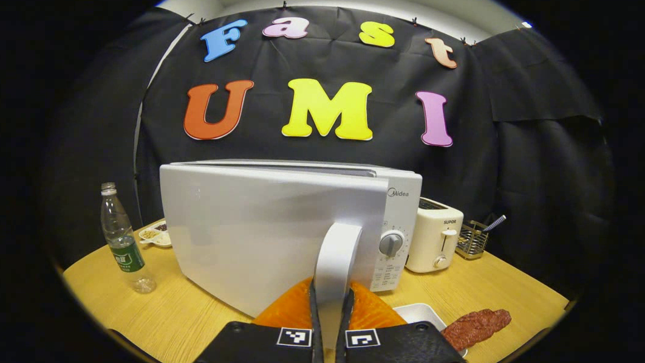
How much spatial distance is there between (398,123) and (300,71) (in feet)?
1.494

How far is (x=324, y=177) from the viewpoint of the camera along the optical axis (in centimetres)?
12.2

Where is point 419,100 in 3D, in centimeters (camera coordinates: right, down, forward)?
(40.0, -39.9, 68.1)

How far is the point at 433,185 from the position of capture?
692 millimetres

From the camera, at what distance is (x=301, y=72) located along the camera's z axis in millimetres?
666

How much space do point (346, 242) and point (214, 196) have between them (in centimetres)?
11.9

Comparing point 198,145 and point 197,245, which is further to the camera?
point 198,145

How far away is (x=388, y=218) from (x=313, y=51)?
0.816m

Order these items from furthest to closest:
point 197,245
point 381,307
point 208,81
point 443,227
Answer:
point 208,81, point 443,227, point 197,245, point 381,307

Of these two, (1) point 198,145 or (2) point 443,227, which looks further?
(1) point 198,145

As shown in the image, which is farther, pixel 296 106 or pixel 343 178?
pixel 296 106

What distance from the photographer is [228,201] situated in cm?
14.3

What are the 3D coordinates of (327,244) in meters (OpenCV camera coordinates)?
(0.002, 0.041, 0.106)

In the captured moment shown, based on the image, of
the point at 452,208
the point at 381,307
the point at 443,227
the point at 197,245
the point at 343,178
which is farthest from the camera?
the point at 452,208

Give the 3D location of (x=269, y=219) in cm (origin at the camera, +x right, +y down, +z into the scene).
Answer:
(-3.8, 3.0, 13.2)

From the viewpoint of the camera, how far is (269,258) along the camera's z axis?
0.448ft

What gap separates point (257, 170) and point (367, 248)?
9.9cm

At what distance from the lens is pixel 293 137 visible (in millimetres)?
679

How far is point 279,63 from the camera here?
0.651 m

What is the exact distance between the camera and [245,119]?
65.2cm

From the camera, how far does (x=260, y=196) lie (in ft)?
0.434

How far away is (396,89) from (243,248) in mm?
830

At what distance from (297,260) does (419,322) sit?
96mm
